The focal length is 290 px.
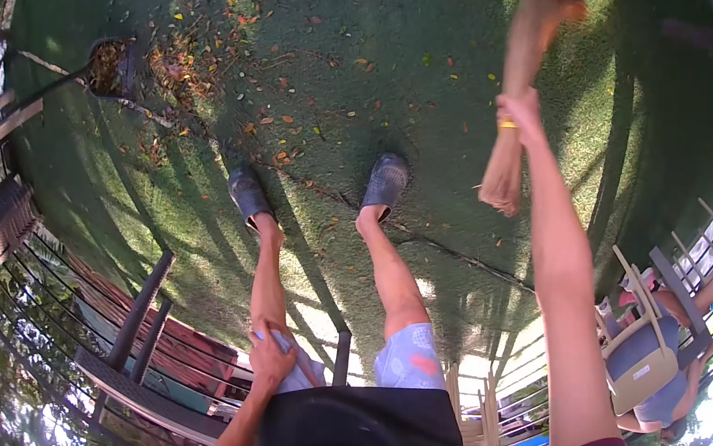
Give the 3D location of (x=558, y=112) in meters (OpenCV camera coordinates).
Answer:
(0.618, -0.340, 0.683)

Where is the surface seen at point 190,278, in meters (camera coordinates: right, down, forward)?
(-0.828, 0.277, 1.256)

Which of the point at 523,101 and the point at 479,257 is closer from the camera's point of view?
the point at 523,101

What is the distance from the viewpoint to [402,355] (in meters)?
0.473

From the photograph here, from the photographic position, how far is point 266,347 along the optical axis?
0.518 m

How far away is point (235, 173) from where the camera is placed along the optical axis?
2.745 feet

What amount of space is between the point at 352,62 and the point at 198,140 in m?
0.547

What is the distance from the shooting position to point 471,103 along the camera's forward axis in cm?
72.1

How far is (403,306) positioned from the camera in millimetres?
556

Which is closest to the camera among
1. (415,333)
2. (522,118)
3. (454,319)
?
(522,118)

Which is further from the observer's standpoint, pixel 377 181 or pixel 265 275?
pixel 377 181

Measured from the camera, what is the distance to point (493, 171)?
0.424m

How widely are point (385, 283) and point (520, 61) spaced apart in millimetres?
558

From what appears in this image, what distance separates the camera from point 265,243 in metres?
0.861

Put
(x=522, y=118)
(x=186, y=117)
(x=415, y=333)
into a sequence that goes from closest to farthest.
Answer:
(x=522, y=118)
(x=415, y=333)
(x=186, y=117)

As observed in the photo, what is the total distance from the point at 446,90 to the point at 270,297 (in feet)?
2.360

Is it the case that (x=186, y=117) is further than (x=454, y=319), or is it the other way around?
(x=454, y=319)

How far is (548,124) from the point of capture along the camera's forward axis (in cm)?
70.6

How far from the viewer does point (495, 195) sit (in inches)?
16.35

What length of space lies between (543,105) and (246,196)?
0.949m

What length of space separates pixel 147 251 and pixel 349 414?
1.292 m

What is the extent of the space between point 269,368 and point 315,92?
0.675 metres

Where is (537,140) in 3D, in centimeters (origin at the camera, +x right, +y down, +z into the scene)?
(27.3, -12.5, 36.4)
